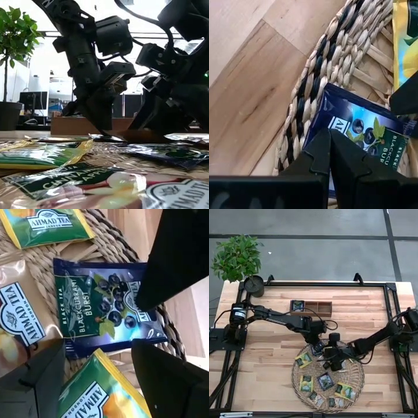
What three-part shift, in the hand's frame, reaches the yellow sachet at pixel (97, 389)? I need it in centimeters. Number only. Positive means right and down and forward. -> -0.3, +1.5, -1.8
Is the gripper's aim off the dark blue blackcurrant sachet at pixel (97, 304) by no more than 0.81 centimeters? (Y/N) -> N.
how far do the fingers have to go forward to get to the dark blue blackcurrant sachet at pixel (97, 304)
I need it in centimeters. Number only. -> 1.9
